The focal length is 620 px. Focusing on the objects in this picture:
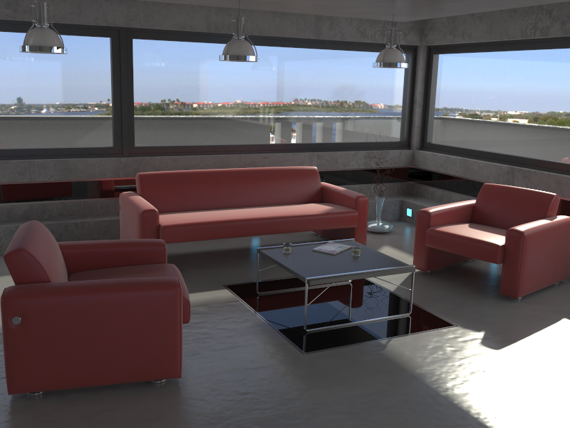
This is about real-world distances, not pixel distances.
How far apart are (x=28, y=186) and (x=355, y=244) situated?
12.3ft

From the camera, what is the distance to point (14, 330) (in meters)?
3.52

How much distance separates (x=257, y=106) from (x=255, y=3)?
213 cm

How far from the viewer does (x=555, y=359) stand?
4432 millimetres

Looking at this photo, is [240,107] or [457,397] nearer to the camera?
[457,397]

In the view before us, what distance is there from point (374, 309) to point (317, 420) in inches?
75.4

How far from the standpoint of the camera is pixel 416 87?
898 cm

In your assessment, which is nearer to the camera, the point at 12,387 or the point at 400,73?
the point at 12,387

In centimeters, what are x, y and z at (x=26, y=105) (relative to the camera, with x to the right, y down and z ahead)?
(-289, -121, 682)

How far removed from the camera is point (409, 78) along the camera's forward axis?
8961mm

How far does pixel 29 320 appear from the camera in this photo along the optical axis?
3.53 meters

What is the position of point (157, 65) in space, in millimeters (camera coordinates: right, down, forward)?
(-1536, -1782, 7372)

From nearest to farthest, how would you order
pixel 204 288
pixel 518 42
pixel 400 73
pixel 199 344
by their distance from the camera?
pixel 199 344, pixel 204 288, pixel 518 42, pixel 400 73

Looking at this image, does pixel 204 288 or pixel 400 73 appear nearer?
pixel 204 288

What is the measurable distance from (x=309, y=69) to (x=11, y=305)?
5.72 metres

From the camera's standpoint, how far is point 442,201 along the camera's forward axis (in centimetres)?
863

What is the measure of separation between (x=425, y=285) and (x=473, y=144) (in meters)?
3.03

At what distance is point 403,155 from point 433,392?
5597 mm

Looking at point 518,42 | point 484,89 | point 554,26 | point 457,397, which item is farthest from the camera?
point 484,89

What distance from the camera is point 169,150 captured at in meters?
7.59

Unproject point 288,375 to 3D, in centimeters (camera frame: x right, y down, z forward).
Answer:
(2, 106, 405)

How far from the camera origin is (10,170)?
265 inches

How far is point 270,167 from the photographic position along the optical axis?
7.36 meters
